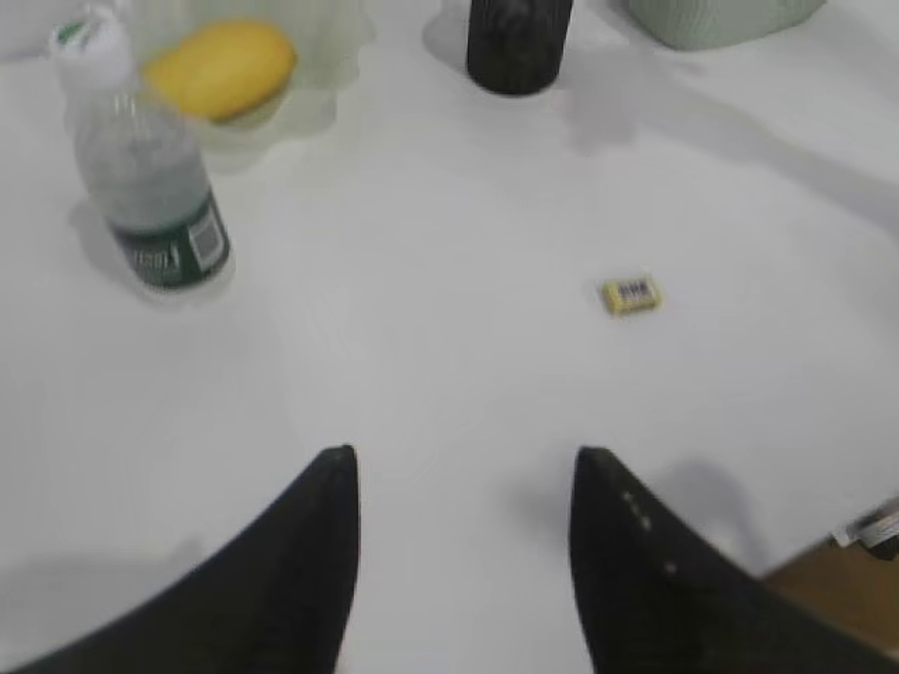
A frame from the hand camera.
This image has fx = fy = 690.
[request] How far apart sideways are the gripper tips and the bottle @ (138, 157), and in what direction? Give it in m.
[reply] left 0.156 meters
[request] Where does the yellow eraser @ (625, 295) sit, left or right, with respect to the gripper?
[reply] right
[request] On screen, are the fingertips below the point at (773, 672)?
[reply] no
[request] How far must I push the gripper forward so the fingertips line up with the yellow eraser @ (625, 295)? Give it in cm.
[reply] ~30.8 centimeters
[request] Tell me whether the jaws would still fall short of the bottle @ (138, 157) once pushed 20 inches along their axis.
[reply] no
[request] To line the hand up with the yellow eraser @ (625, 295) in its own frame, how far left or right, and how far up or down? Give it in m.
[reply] right 0.106 meters; down 0.073 meters
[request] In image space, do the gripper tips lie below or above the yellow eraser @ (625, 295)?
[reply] below
